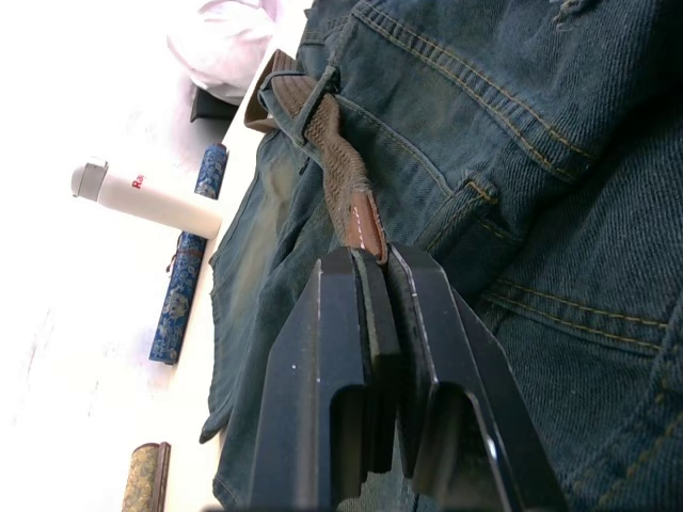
Q: depth from camera for the spot at 441,355
In centimetres, please. Leave out the unit.
A: 6.1
Q: Of the spot at 639,306 and the spot at 421,44, is the latter farther from the camera?
A: Yes
Q: Where along the depth axis is the spot at 668,424, counting from the camera, in centimetres? Leave out the unit.
A: 8.6
Q: which is deeper the spot at 155,210 or the spot at 601,321
A: spot at 155,210
Q: Measure the spot at 155,210 to the spot at 639,306, straight line. In centimetres, please. Leave out the unit.
A: 64.7
